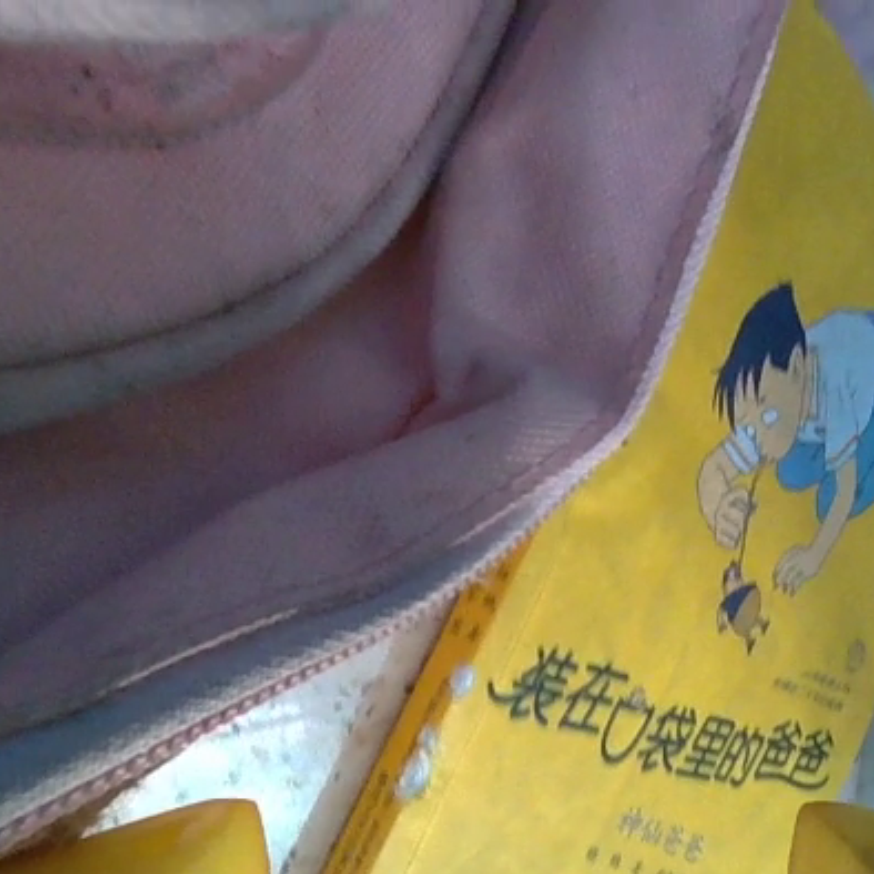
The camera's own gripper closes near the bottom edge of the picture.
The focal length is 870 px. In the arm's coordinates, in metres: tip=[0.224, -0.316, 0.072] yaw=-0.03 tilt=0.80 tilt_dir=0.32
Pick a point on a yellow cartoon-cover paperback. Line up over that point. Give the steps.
Yellow cartoon-cover paperback: at (633, 704)
Going straight down, the gripper lands at: (259, 687)
Offset right in the picture ≈ 0.075 m
Offset up in the picture ≈ -0.021 m
Picture right, in the arm's axes = (cos(yaw), sin(yaw)) = (cos(-0.03), sin(-0.03)) = (1.000, -0.030)
Picture up, in the arm's axes = (-sin(yaw), cos(yaw)) = (0.030, 1.000)
Move = offset right × picture right + offset up × picture up = 0.075 × (1.000, -0.030) + (-0.021) × (0.030, 1.000) = (0.074, -0.023) m
New position = tip + move = (0.224, -0.316) + (0.074, -0.023) = (0.298, -0.339) m
Length of the move = √(0.074² + (-0.023)²) = 0.077 m
Lined up before moving (within 0.02 m)? 0.077 ≥ 0.02, so no
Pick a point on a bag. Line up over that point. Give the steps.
Bag: at (189, 382)
Going straight down, the gripper lands at: (259, 687)
Offset right in the picture ≈ -0.009 m
Offset up in the picture ≈ 0.049 m
Picture right, in the arm's axes = (cos(yaw), sin(yaw)) = (cos(-0.03), sin(-0.03)) = (1.000, -0.030)
Picture up, in the arm's axes = (-sin(yaw), cos(yaw)) = (0.030, 1.000)
Move = offset right × picture right + offset up × picture up = -0.009 × (1.000, -0.030) + 0.049 × (0.030, 1.000) = (-0.008, 0.049) m
New position = tip + move = (0.224, -0.316) + (-0.008, 0.049) = (0.216, -0.267) m
Length of the move = √((-0.008)² + 0.049²) = 0.050 m
Lined up before moving (within 0.02 m)? 0.050 ≥ 0.02, so no
